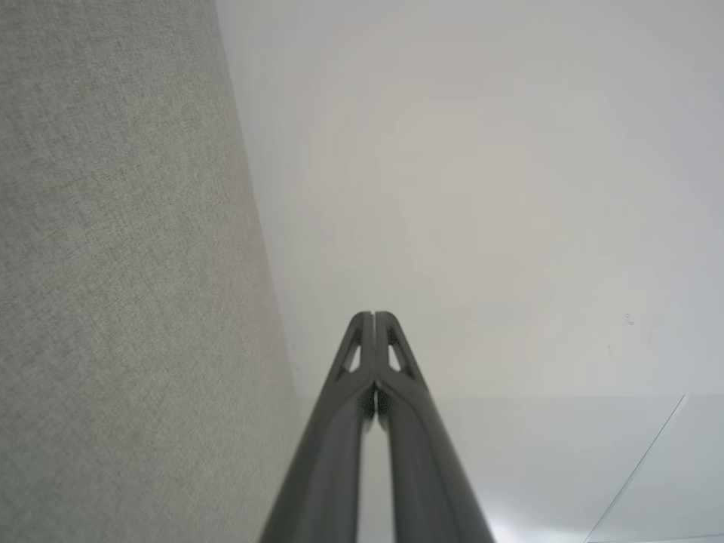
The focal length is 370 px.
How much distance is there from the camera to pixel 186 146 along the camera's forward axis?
25.5 centimetres

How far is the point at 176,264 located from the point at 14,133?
0.113 meters

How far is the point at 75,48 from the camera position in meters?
0.163

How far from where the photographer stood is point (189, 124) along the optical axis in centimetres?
26.1

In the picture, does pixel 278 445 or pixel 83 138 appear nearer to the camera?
pixel 83 138

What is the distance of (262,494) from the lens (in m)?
0.406

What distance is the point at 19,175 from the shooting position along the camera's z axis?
14.1cm

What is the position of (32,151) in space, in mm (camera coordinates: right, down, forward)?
(-131, -48, 146)

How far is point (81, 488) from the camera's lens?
170mm

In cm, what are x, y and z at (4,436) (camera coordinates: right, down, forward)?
(-13.2, 6.1, 13.7)

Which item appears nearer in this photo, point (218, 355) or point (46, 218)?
point (46, 218)

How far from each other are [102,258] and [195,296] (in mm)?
86

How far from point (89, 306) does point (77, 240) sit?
0.031 meters

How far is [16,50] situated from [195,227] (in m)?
0.139

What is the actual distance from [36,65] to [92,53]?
0.114 ft

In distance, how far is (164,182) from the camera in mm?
230

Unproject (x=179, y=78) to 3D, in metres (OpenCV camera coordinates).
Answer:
(-0.124, -0.131, 0.248)

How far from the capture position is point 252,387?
0.368 metres

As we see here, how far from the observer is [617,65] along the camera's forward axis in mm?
418

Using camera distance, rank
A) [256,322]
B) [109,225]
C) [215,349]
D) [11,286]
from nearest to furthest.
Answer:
[11,286] < [109,225] < [215,349] < [256,322]

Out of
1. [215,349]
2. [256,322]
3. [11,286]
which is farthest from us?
[256,322]

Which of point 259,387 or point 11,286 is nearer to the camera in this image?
point 11,286

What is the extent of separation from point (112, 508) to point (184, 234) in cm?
15.7
